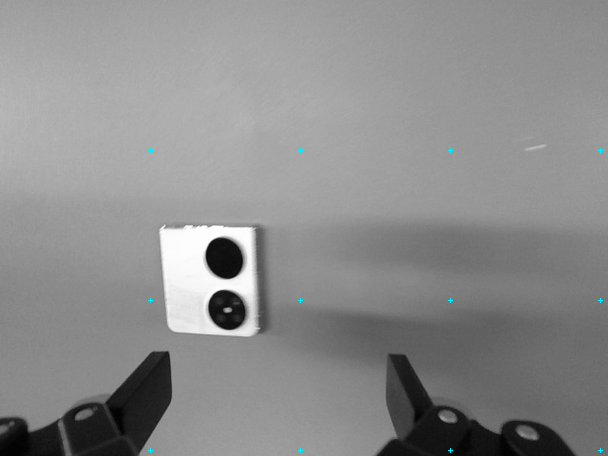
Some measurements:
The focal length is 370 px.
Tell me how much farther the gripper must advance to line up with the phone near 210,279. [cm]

12.2

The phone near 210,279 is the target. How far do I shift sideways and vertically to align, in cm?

6.2 to the left and 0.7 up

